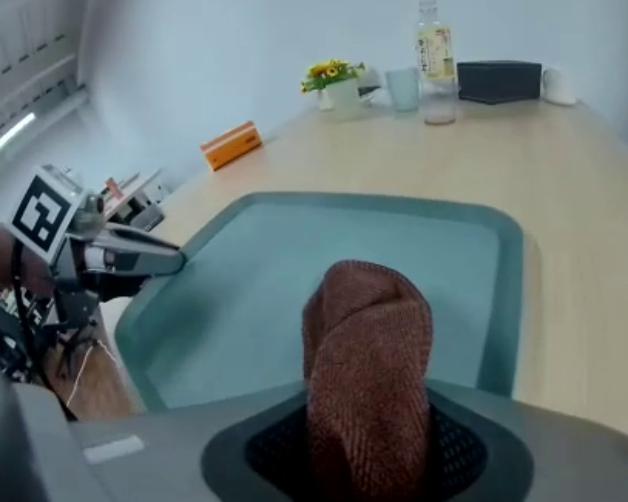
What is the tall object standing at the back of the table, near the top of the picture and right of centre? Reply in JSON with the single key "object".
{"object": "bottle"}
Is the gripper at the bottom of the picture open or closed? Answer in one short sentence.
The gripper is closed on a brown cloth.
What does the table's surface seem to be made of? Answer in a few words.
Light-coloured wood
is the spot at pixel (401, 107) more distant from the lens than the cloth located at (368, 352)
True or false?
True
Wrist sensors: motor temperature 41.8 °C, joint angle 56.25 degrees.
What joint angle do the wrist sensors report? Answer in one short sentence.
The joint angle is 56.25 degrees.
